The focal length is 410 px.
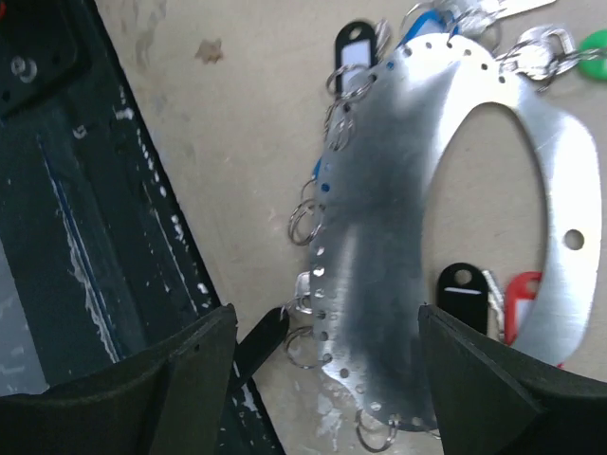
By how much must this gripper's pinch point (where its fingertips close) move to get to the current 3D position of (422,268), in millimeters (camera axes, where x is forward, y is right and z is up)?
(29, 43, 10)

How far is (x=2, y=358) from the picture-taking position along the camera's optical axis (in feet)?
0.817

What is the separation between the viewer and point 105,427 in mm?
65

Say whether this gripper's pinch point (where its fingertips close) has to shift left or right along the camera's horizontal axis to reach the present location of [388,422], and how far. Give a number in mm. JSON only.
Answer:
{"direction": "right", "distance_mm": 29}

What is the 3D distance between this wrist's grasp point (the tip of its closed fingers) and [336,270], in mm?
43

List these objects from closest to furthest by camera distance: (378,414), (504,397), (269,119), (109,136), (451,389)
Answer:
(504,397) < (451,389) < (378,414) < (269,119) < (109,136)

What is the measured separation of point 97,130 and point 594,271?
10.39 inches

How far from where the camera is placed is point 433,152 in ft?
0.588

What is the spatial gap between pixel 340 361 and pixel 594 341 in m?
0.106

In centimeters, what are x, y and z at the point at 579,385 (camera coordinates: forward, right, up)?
(6.9, 4.9, -2.8)

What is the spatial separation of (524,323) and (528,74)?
0.108 meters

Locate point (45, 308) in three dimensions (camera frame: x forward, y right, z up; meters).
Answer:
(0.242, -0.145, -0.046)

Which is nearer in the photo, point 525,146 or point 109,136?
point 525,146

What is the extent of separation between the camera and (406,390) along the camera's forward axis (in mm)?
175

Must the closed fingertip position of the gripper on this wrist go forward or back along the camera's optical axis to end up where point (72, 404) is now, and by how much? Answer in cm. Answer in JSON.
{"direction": "back", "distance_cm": 8.9}

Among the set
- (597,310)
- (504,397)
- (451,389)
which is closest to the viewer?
(504,397)

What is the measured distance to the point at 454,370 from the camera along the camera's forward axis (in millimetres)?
104

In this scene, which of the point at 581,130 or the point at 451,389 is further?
the point at 581,130

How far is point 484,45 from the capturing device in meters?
0.182

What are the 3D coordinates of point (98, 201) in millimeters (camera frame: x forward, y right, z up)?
(241, -115, 15)

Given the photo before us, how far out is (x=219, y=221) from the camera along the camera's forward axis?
21.8 centimetres

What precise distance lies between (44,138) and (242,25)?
0.452 ft

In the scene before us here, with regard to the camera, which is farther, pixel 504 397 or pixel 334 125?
pixel 334 125

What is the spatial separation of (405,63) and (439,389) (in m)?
0.139

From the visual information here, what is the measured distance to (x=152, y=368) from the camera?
8.9 cm

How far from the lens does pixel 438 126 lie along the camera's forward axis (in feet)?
0.587

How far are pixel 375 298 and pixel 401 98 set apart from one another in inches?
3.59
